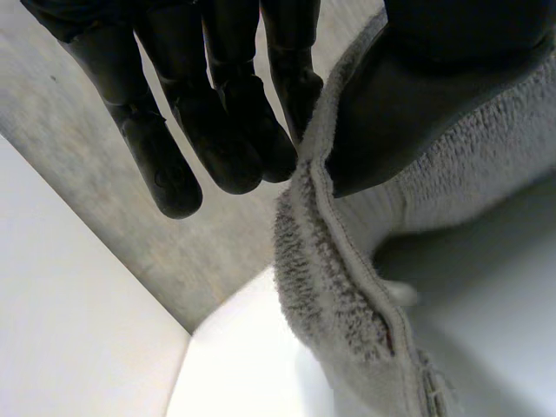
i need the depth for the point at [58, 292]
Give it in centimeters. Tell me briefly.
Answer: Roughly 40.9 centimeters.
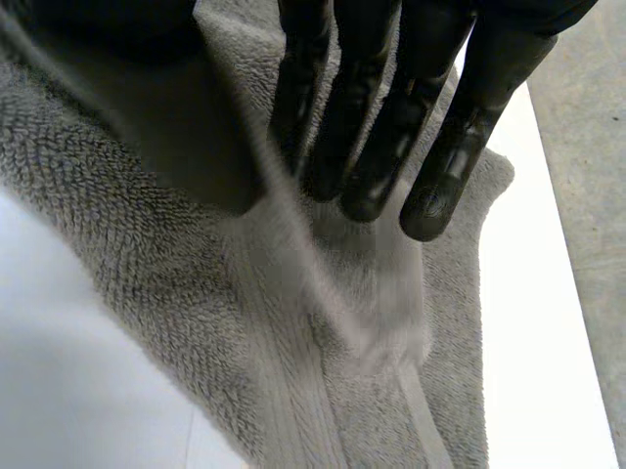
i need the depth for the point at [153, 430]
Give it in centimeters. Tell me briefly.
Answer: Roughly 13.4 centimeters.
